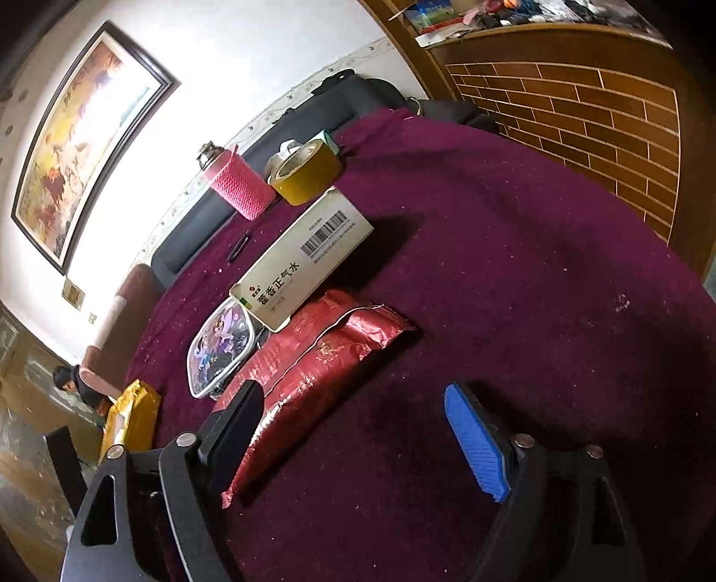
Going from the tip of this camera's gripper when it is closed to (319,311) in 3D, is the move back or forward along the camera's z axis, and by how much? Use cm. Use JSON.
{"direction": "forward", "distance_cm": 4.3}

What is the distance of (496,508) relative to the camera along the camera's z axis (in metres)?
0.076

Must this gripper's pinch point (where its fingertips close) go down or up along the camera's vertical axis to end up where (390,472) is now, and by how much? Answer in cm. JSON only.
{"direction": "down", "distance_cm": 3.9}

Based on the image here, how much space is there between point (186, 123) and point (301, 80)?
74.0 centimetres

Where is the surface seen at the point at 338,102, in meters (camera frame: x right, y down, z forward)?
(-0.082, -1.077, 1.136)

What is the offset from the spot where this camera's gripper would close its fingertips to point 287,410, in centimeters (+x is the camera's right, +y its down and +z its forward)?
(-3.8, 2.0, 1.5)

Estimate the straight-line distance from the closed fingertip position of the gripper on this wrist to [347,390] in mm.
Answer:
23

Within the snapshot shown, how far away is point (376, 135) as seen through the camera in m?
0.369

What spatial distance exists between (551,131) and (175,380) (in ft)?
3.530

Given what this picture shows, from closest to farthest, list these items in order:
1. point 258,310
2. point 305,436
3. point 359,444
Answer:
1. point 359,444
2. point 305,436
3. point 258,310

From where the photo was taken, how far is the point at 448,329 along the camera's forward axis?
0.138 metres

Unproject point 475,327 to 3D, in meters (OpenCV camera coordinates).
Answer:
(0.061, 0.009, 0.129)

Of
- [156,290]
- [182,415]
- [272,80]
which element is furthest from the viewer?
[156,290]

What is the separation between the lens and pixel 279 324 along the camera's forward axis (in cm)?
18.3

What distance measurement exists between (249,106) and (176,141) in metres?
0.505

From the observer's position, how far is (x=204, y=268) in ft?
1.760

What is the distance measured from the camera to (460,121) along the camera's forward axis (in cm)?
82.1

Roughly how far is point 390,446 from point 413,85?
184.4 centimetres

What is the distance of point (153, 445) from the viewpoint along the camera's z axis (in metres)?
0.266

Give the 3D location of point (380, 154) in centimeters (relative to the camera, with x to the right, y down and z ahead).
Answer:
(3.4, -19.9, 31.3)

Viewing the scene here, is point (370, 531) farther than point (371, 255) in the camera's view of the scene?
No

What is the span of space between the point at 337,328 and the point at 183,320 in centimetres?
40.5

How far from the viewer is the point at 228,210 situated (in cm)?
135.0

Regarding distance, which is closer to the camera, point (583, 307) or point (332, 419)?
point (583, 307)

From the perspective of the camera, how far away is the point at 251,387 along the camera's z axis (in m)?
0.103

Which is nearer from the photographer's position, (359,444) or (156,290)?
(359,444)

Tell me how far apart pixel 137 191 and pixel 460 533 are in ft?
6.994
